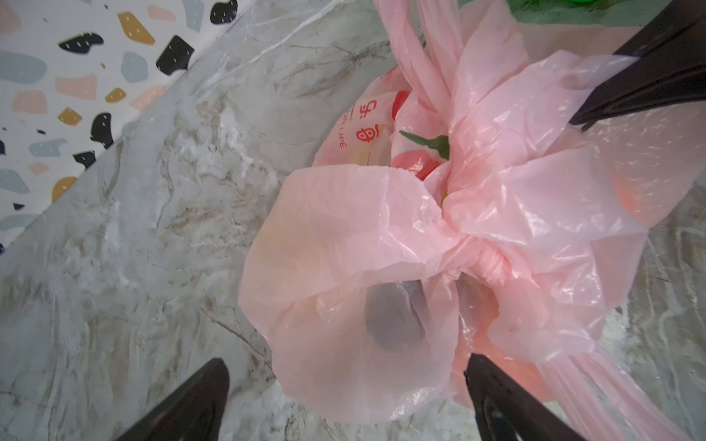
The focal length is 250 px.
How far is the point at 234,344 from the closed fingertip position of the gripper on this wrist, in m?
0.20

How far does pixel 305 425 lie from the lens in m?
0.21

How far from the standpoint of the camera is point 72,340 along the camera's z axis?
28.8cm

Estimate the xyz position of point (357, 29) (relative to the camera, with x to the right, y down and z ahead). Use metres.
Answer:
(0.012, -0.237, 0.312)

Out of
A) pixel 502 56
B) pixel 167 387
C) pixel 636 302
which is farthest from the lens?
pixel 167 387

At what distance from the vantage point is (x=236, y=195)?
28.9 centimetres

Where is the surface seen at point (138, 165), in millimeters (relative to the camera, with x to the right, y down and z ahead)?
(-284, -81, 334)

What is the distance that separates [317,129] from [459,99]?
205 mm

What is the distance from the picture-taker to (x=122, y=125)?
37.7cm

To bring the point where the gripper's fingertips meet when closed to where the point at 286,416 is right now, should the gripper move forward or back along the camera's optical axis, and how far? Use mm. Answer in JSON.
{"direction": "forward", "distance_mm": 124}

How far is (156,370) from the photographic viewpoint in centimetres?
25.6

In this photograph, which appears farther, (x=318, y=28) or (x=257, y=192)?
(x=318, y=28)

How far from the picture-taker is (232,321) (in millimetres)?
252

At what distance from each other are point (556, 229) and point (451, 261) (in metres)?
0.04

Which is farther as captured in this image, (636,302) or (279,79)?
(279,79)

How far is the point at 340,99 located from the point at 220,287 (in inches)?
9.47

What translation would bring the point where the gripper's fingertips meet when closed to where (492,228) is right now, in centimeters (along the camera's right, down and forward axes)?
(5.9, -5.1, 0.7)

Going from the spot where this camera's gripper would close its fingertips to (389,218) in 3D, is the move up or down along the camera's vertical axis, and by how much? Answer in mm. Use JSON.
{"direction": "up", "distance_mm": 55}

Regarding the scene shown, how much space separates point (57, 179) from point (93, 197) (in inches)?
3.47

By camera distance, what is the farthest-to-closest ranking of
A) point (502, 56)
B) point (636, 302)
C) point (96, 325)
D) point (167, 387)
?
point (96, 325)
point (167, 387)
point (636, 302)
point (502, 56)

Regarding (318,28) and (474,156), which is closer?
(474,156)

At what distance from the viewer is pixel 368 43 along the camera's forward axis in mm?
303

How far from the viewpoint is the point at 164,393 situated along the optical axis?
0.814ft

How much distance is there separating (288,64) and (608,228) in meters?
0.35

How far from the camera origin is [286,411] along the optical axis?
22.1cm

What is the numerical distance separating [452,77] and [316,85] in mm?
231

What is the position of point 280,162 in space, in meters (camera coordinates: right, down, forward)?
(-0.080, -0.073, 0.287)
